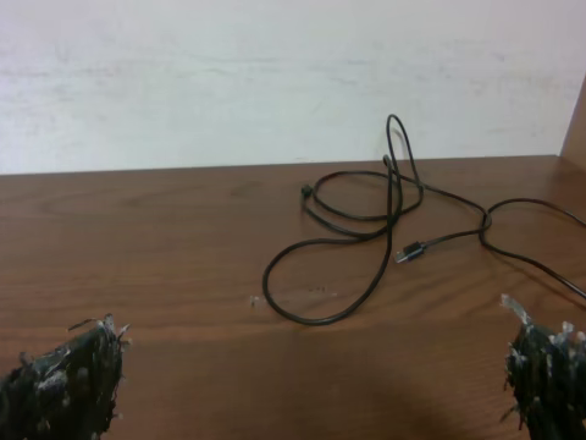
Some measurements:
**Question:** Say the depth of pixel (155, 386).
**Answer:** about 0.28 m

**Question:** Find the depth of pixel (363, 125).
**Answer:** about 0.61 m

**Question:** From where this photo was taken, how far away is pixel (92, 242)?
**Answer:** about 0.44 m

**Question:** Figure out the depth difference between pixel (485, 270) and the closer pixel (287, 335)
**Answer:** about 0.07 m

